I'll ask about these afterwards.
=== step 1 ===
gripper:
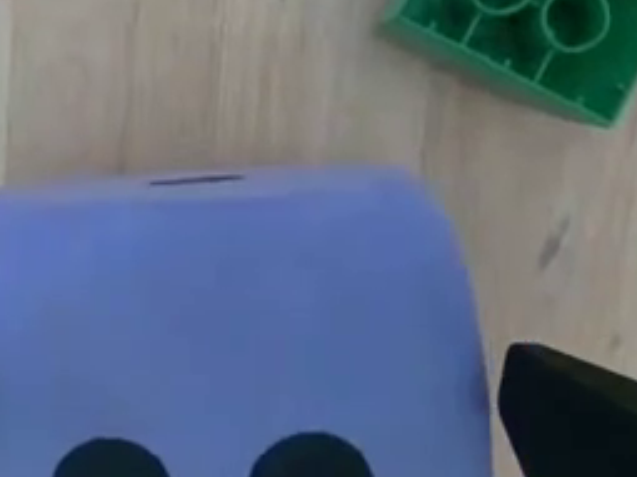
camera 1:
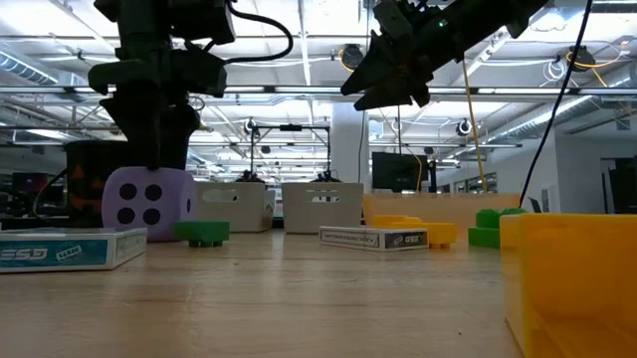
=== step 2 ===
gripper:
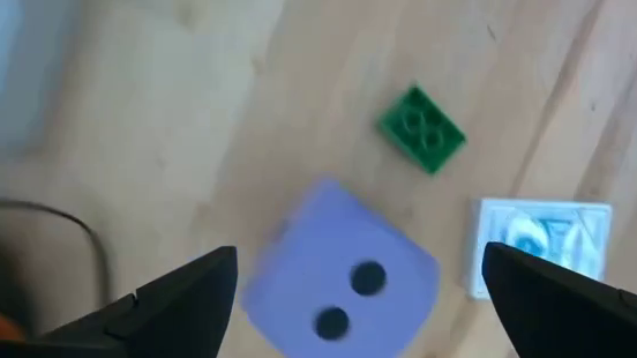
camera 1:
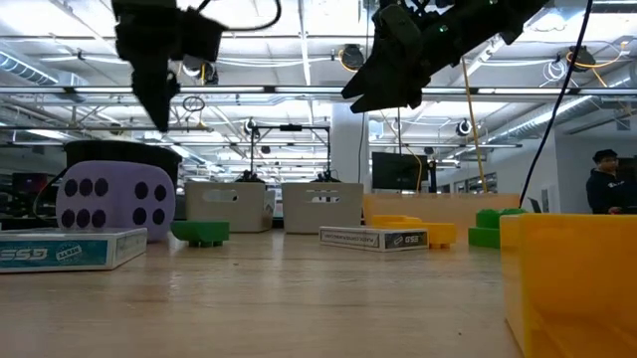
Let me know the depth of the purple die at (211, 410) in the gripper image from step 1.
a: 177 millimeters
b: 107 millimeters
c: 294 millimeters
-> b
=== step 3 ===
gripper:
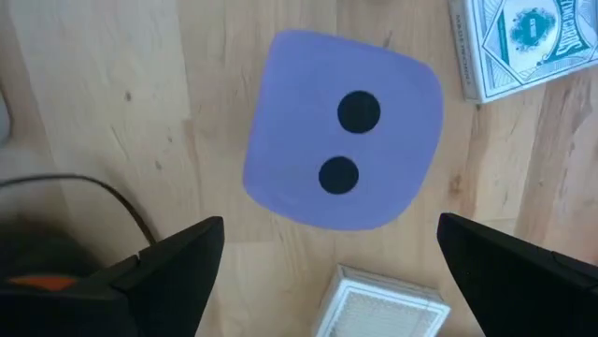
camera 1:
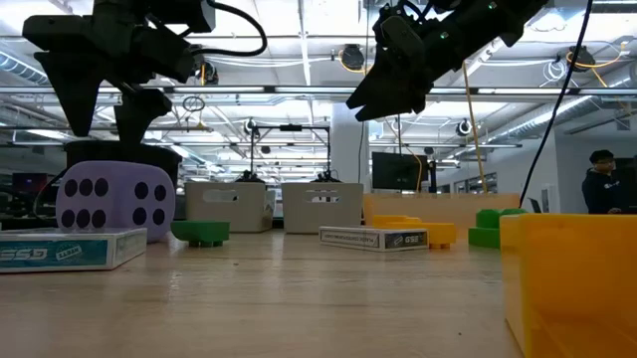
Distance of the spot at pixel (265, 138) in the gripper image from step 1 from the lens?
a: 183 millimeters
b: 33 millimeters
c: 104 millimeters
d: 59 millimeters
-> a
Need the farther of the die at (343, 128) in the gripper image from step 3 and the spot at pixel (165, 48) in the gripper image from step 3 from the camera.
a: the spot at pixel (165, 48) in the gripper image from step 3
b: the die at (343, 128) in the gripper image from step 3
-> a
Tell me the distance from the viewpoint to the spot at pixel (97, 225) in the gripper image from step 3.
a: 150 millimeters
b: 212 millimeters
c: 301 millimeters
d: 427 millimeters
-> b
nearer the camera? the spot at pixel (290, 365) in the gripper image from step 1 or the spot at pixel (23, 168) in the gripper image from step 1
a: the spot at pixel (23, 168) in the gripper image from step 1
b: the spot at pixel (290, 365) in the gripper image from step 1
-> b
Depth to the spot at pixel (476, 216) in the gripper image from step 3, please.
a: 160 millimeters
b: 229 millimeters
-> b
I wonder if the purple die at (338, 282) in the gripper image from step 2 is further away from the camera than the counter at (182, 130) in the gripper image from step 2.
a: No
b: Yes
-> a
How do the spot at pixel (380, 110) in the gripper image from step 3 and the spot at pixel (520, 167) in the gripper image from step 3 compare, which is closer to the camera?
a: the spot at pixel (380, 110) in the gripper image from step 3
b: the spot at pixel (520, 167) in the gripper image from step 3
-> a
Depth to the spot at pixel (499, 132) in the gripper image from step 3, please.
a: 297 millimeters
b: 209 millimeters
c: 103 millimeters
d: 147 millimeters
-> b
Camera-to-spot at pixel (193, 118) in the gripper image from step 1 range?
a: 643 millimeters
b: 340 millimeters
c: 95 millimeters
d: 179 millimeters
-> d
